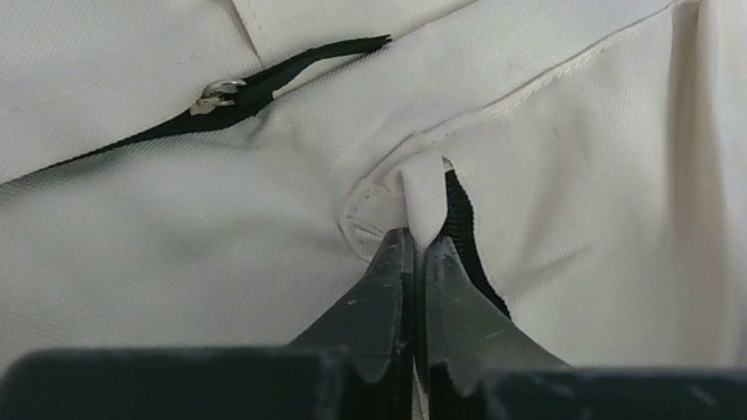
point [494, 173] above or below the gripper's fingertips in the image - above
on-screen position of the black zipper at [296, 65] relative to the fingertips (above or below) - above
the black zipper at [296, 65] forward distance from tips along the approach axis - 4.2 cm
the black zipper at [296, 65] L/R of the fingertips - left
